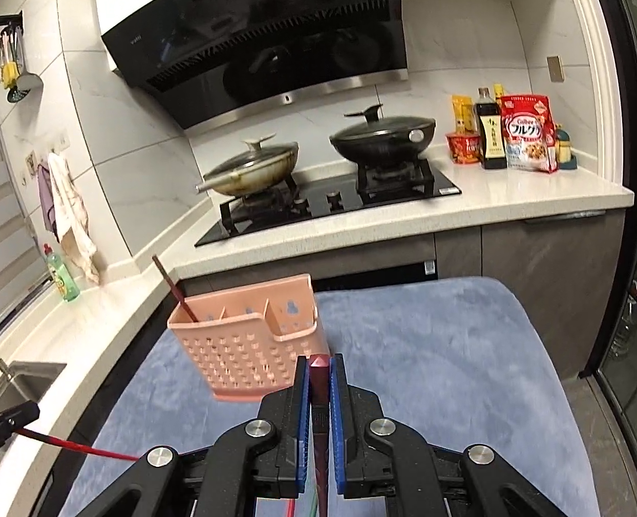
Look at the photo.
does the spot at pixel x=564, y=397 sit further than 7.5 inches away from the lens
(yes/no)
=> Yes
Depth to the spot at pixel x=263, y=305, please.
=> Estimated at 0.406 metres.
